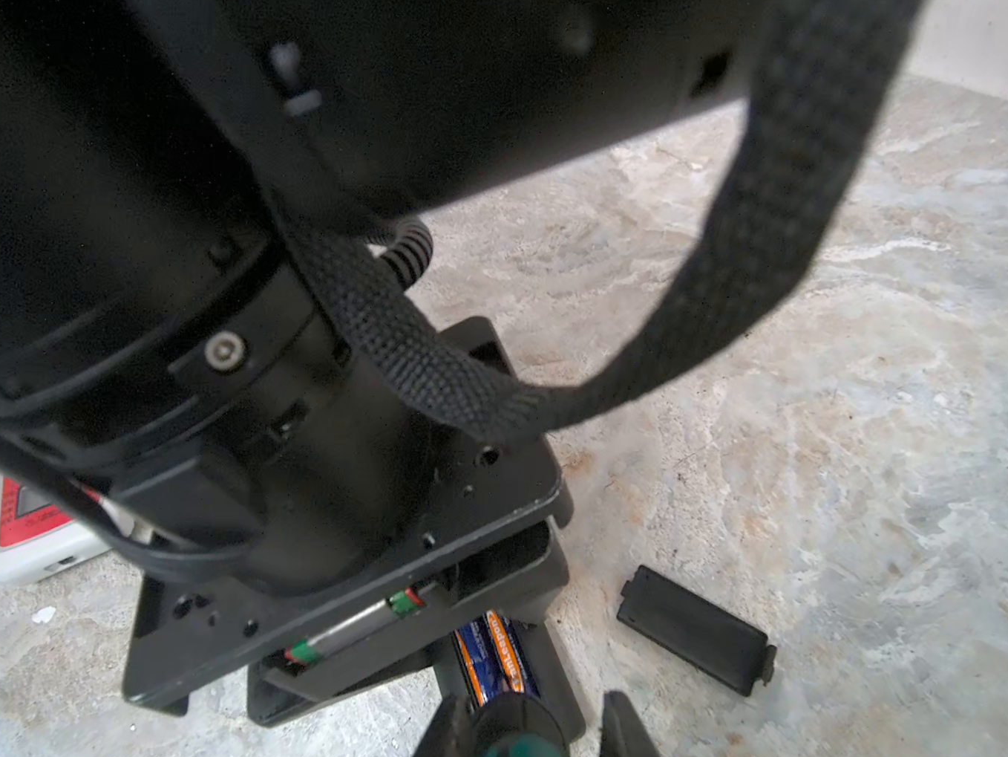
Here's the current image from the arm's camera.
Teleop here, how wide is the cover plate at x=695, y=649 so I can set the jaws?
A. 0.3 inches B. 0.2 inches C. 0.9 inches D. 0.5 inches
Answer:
C. 0.9 inches
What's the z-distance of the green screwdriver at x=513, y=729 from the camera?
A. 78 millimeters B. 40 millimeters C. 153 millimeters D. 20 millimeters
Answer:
A. 78 millimeters
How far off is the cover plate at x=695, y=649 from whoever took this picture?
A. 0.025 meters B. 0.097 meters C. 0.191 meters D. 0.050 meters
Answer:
C. 0.191 meters
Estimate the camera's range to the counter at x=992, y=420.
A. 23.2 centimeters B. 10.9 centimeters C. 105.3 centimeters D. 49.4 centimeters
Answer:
A. 23.2 centimeters
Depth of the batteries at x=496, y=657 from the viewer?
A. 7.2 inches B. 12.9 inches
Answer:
A. 7.2 inches
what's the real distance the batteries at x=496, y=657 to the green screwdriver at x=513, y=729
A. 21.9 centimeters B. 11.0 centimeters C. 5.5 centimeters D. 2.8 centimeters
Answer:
B. 11.0 centimeters
